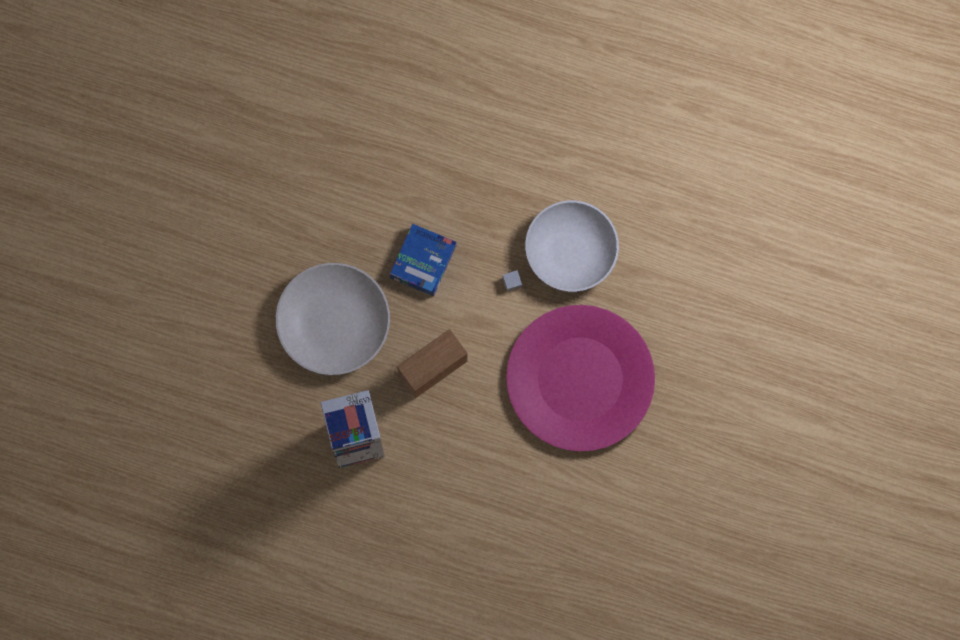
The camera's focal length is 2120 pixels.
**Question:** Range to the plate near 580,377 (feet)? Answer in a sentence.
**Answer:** The depth is 10.2 feet.

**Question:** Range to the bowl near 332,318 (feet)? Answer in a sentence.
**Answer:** The depth is 10.3 feet.

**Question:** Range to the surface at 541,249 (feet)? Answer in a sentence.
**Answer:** The depth is 10.3 feet.

